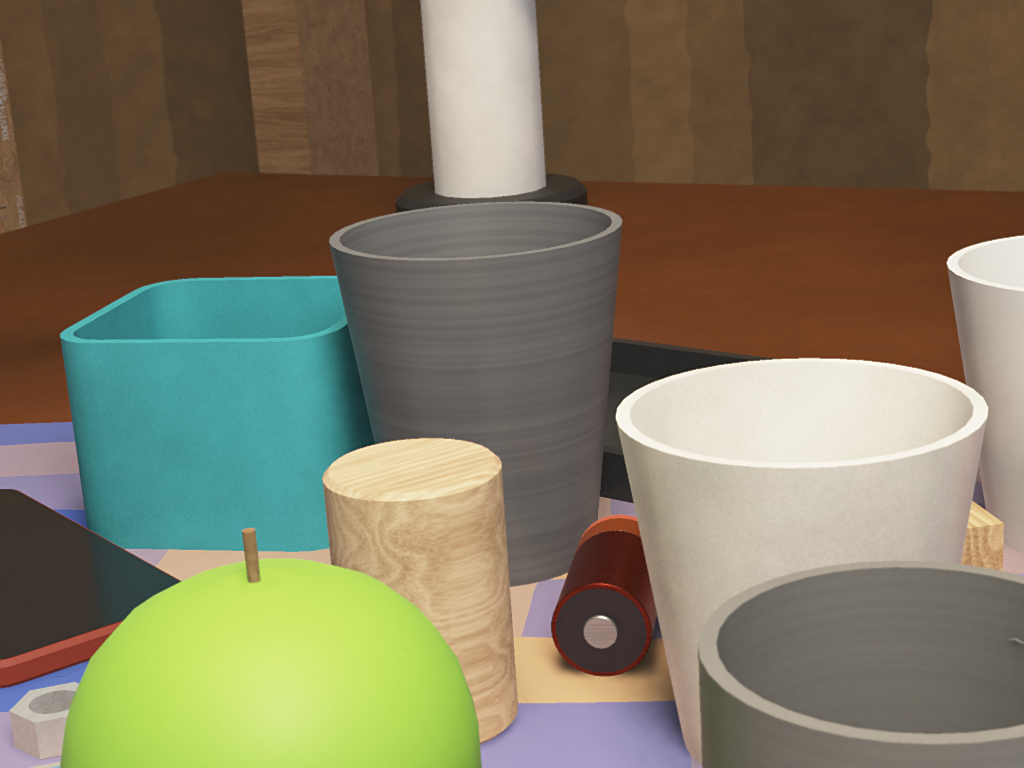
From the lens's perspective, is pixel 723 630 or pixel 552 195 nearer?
pixel 723 630

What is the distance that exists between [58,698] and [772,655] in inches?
8.27

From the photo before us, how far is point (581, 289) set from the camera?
48.3 centimetres

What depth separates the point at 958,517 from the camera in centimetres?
37.0

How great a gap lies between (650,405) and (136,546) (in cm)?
21.9

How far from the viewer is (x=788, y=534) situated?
35.5 cm

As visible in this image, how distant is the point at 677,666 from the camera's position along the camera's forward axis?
39.2 cm

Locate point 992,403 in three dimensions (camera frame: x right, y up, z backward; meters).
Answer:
(0.138, -0.006, -0.496)

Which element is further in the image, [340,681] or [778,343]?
[778,343]

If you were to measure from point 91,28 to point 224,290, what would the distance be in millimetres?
2650

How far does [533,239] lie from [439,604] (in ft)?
0.575

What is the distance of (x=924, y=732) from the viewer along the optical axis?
313 mm

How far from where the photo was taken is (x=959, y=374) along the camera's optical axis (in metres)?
0.687

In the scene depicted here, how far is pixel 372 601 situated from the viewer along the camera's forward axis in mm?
326

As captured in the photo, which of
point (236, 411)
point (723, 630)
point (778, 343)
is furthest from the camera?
point (778, 343)

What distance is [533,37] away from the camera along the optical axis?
3.092ft

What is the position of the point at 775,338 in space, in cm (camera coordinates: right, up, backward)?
(11.6, 2.0, -75.8)
